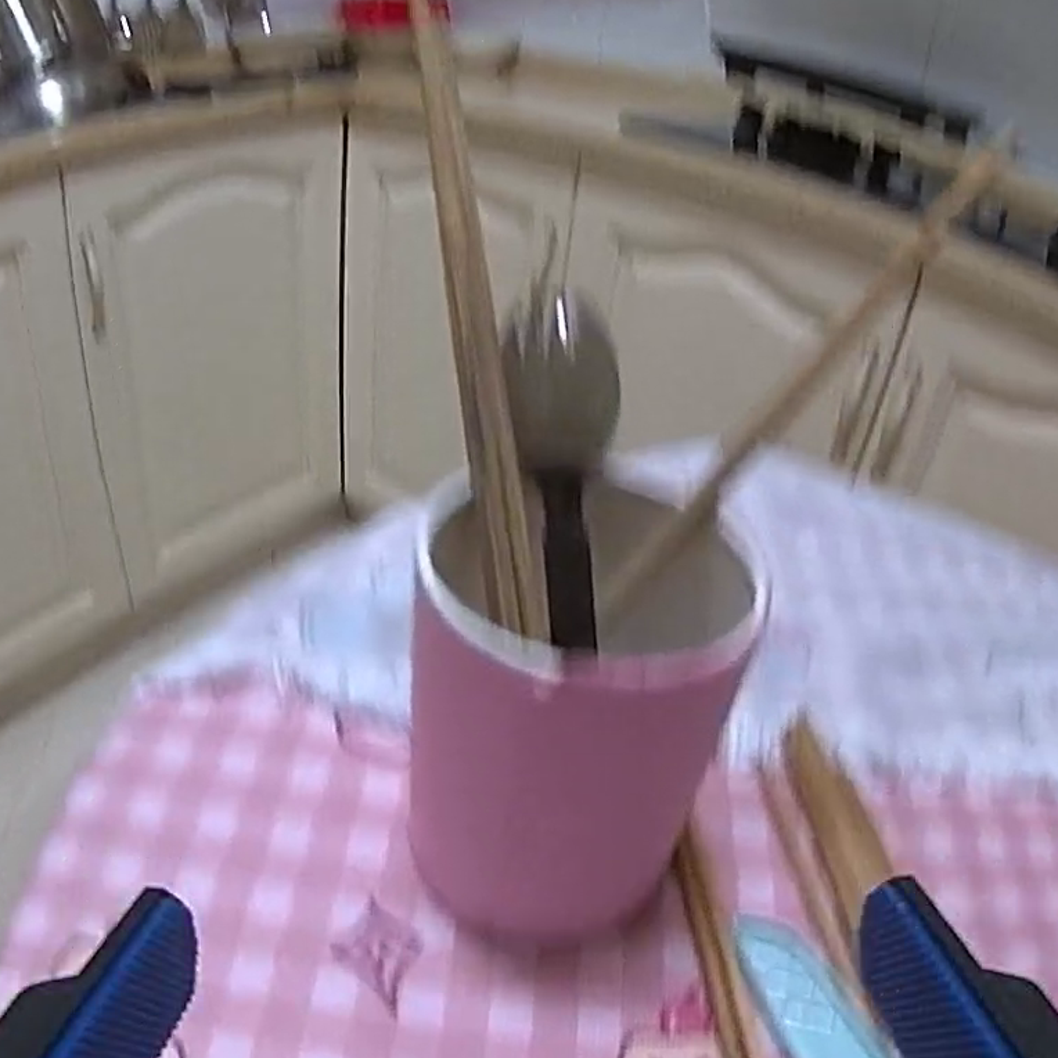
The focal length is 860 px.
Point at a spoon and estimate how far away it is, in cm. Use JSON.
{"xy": [558, 357], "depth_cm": 19.9}
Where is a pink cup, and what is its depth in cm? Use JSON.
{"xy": [551, 770], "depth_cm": 18.0}
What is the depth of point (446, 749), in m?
0.195
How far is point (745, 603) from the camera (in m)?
0.193
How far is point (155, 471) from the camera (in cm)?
111.7
